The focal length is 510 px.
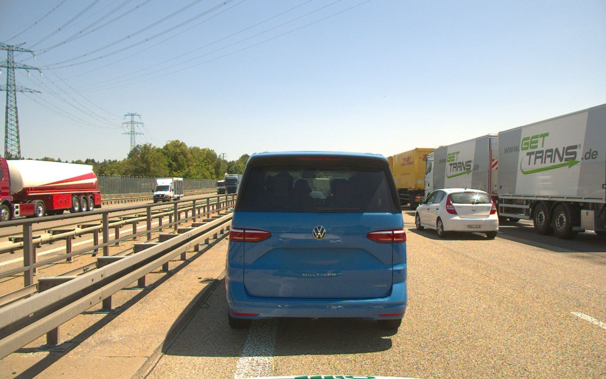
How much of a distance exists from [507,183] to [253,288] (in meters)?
16.9

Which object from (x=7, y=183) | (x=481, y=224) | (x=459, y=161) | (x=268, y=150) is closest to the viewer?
(x=268, y=150)

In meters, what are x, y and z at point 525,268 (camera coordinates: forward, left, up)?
(9.78, -4.17, -1.50)

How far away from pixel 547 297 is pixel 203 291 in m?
4.88

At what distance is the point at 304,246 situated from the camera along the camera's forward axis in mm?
4801

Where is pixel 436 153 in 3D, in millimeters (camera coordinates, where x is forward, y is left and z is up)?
(29266, -7358, 1769)

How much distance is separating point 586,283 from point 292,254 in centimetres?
592

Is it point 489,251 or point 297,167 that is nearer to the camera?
point 297,167

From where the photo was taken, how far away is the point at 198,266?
9.22 meters

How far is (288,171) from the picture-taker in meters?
4.86

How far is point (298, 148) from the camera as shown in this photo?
200 inches

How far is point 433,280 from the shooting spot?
27.8 feet

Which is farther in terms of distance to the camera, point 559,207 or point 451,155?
point 451,155

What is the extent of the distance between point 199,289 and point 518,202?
16.3 meters

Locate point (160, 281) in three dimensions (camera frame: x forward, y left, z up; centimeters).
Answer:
(776, 224, -137)

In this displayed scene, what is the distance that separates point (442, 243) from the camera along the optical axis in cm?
1402

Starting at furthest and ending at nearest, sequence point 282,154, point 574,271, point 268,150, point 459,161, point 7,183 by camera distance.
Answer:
point 7,183
point 459,161
point 574,271
point 268,150
point 282,154

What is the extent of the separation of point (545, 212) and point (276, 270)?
14.7 metres

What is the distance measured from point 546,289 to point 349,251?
448cm

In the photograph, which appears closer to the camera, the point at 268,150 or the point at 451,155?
the point at 268,150

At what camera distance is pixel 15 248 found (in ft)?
25.0

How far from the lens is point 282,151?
5.55 metres

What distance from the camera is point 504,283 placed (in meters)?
8.22
